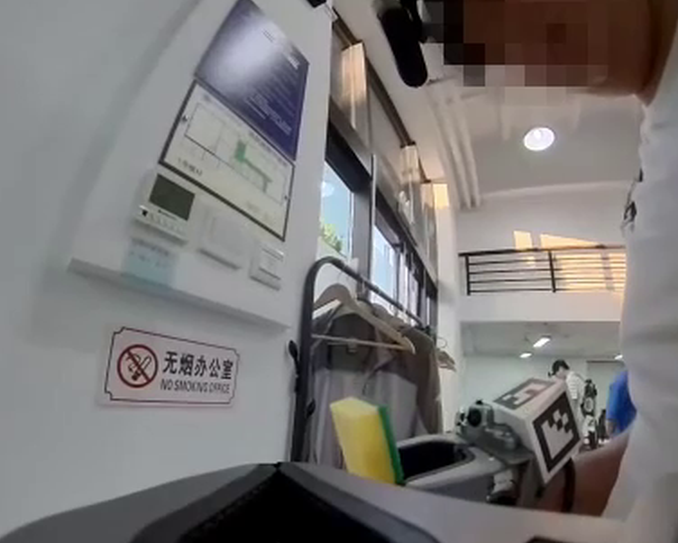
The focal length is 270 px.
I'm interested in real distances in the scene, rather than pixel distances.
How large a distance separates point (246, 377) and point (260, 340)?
85mm

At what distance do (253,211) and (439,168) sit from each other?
4.901m

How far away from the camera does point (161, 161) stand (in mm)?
355

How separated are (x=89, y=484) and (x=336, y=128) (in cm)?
183.8

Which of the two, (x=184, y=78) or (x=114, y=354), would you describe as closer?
(x=114, y=354)

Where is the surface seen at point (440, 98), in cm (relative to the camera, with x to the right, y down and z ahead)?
(149.4, -244.5, 367.8)

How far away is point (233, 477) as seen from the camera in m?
0.078

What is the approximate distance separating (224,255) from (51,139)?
0.323m

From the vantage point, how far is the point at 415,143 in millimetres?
4243

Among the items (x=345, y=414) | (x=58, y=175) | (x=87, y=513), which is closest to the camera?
(x=87, y=513)

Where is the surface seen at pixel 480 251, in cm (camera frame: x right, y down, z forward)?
(269.6, -43.4, 518.7)

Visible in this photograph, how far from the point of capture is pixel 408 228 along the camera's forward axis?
270.0cm

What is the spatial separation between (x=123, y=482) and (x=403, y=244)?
2643mm

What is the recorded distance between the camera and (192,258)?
38.1 cm

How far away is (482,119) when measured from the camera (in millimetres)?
4490

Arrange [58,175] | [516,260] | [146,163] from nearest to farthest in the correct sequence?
[58,175], [146,163], [516,260]

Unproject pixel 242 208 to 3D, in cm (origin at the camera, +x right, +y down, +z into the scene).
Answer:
(-17.7, -12.4, 49.5)

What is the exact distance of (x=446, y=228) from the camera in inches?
179.39

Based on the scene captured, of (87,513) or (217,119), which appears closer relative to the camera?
(87,513)

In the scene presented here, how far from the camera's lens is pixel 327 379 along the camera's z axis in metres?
0.751

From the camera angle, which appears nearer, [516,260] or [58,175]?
[58,175]

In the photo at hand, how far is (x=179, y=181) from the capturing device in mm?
380

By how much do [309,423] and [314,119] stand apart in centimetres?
86.0
